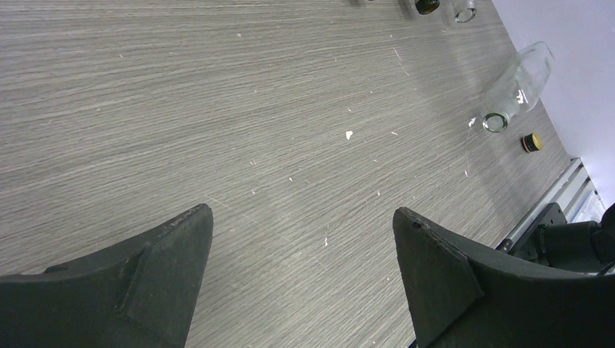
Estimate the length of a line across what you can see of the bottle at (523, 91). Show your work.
Actual size: about 6.3 cm
Opposite edges: (501, 75), (536, 102)
Size in pixels = sqrt((536 - 501)^2 + (102 - 75)^2) = 44 px
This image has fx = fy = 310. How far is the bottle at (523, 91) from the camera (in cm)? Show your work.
Distance = focal length * actual size / size in pixels = 310 * 6.3 / 44 = 44.4 cm
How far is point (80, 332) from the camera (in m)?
0.064
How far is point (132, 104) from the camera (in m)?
0.205
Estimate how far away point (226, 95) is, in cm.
24.4
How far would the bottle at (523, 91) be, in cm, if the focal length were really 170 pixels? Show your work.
Distance = focal length * actual size / size in pixels = 170 * 6.3 / 44 = 24.3 cm
